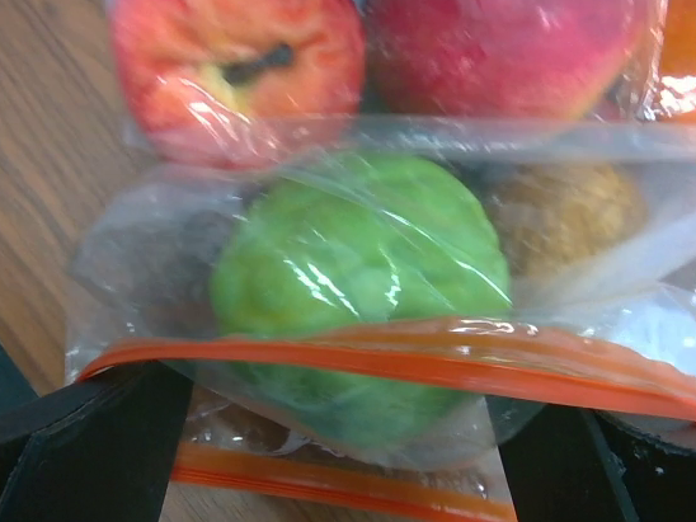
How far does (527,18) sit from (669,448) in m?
0.106

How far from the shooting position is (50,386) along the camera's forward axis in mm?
166

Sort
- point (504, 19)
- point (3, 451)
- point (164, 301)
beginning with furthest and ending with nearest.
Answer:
point (164, 301) > point (504, 19) > point (3, 451)

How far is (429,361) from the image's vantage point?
92 mm

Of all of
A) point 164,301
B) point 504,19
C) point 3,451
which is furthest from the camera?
point 164,301

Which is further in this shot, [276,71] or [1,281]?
[1,281]

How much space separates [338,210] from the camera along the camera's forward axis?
0.115 meters

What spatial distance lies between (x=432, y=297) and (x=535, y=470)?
0.143 feet

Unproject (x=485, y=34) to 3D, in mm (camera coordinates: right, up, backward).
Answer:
(35, 58, -130)

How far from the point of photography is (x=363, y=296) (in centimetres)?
10.8

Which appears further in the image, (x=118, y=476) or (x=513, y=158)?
(x=513, y=158)

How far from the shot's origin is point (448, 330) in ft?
0.335

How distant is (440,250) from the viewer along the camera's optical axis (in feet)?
0.372

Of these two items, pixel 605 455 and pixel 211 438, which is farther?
pixel 211 438

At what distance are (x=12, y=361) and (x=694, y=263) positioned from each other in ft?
0.767

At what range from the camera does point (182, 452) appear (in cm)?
16.4

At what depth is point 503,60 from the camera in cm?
13.2

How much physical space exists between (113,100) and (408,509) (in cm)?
17.4

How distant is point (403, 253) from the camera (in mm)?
112

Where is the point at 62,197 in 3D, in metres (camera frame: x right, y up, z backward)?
(-0.099, 0.022, -0.171)

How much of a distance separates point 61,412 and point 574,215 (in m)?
0.136

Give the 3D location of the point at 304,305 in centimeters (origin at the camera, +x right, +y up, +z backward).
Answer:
(-0.9, -1.0, -10.7)

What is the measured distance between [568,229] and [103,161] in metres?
0.153
